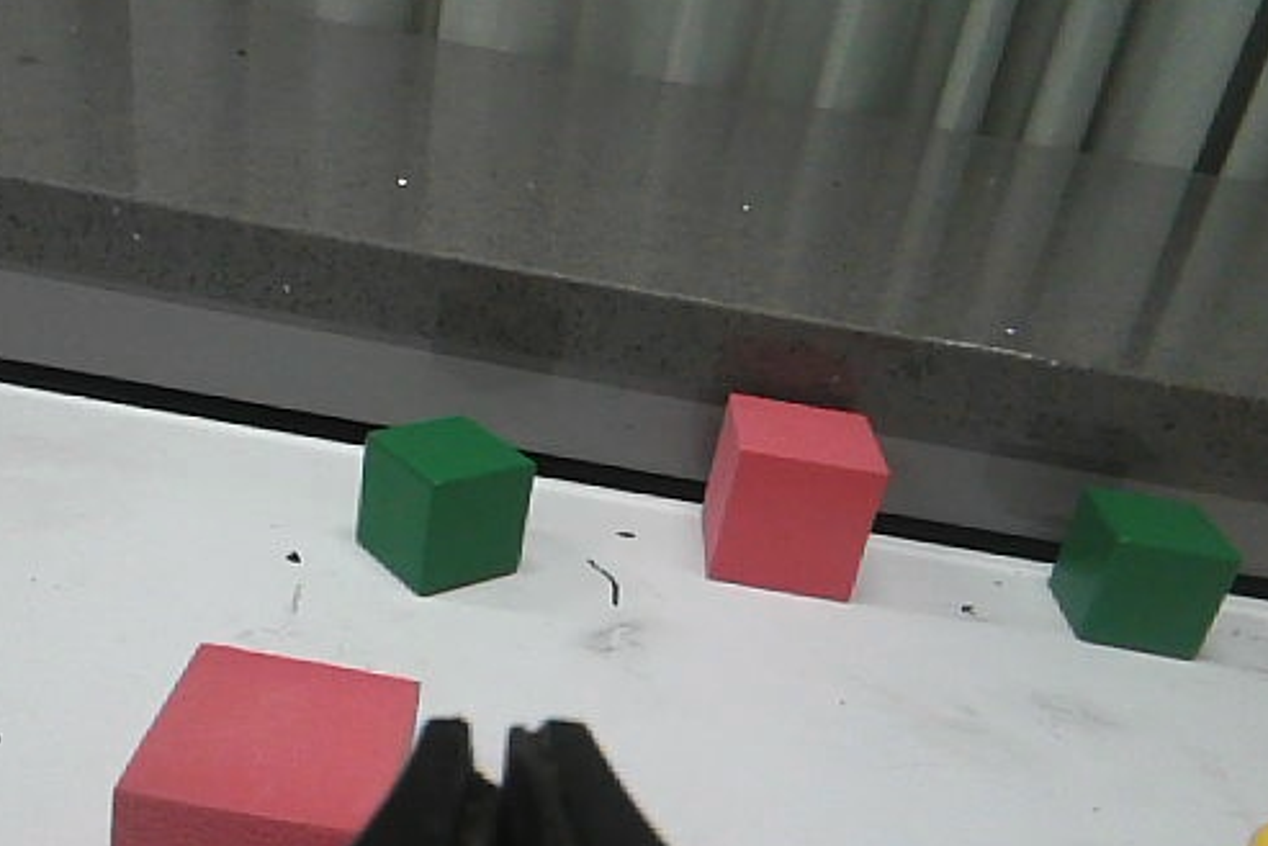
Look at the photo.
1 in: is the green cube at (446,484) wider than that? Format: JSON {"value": true}
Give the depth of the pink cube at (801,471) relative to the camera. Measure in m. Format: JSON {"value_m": 0.493}
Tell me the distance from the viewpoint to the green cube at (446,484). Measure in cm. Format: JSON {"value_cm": 45.6}
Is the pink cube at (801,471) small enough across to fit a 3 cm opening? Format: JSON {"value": false}
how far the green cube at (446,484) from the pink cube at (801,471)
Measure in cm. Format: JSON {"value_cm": 14.2}
